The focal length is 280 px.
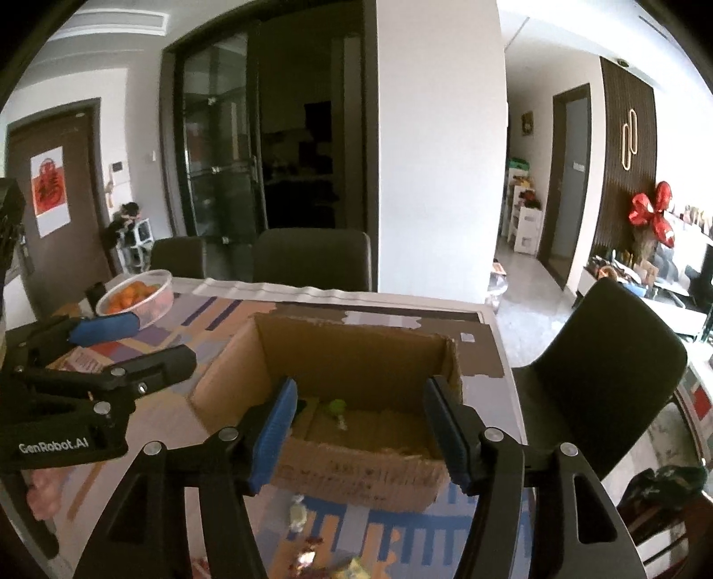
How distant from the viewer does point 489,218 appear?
1.187 metres

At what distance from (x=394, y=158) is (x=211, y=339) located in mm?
1096

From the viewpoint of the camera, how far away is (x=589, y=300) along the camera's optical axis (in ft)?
1.716

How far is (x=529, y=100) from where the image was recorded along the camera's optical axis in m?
2.477

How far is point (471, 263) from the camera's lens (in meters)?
1.330

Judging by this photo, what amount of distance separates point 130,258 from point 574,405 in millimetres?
2805

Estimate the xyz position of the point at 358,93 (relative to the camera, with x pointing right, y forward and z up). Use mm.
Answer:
(-9, 1101, 1095)

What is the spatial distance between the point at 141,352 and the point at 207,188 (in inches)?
61.32

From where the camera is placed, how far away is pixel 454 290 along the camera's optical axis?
1.428m

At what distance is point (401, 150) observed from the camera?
1119 mm

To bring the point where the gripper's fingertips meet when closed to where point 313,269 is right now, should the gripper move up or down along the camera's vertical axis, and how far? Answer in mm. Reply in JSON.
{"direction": "up", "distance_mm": 145}

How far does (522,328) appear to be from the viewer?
174.3cm

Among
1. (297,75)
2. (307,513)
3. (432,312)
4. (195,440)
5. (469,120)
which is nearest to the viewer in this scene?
(307,513)

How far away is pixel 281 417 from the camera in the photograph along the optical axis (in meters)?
0.095

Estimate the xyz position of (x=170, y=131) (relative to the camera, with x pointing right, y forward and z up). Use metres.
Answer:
(-1.371, 1.317, 1.265)

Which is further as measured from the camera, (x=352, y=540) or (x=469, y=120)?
(x=469, y=120)

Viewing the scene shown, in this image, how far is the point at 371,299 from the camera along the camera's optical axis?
648 mm

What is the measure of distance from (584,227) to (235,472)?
274.6 cm

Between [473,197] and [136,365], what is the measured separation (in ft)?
4.447

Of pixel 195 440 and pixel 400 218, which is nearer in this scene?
pixel 195 440

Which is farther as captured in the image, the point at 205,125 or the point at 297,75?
the point at 205,125

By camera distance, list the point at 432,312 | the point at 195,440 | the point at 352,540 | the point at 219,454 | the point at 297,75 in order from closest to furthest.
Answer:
1. the point at 219,454
2. the point at 352,540
3. the point at 195,440
4. the point at 432,312
5. the point at 297,75

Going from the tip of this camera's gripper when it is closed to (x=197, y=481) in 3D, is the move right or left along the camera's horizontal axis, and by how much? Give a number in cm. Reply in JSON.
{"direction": "left", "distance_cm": 5.1}

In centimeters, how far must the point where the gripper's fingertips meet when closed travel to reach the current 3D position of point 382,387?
21.3

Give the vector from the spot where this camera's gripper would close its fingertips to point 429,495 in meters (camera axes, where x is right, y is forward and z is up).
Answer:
(0.058, 0.063, -0.127)

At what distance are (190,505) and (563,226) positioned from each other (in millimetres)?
3643

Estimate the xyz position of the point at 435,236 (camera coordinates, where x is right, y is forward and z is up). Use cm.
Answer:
(37.3, 130.3, 34.9)
